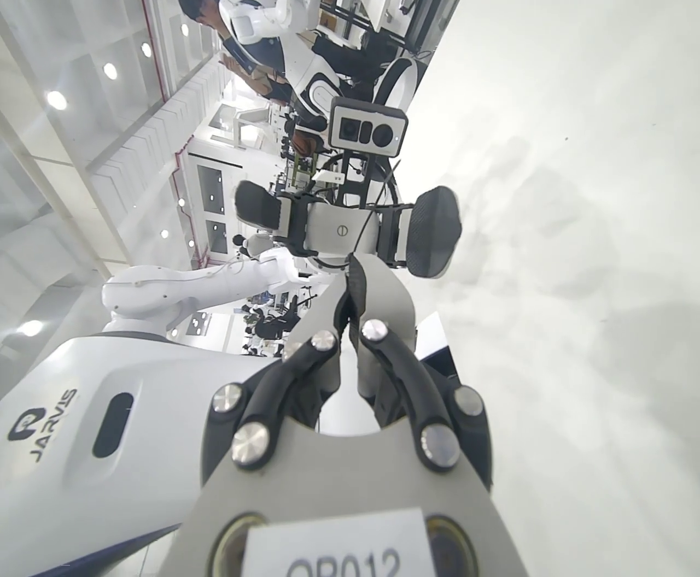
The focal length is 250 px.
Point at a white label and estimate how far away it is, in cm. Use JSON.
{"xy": [387, 543], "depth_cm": 4.4}
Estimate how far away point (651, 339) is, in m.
0.134
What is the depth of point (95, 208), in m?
3.195
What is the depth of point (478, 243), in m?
0.260
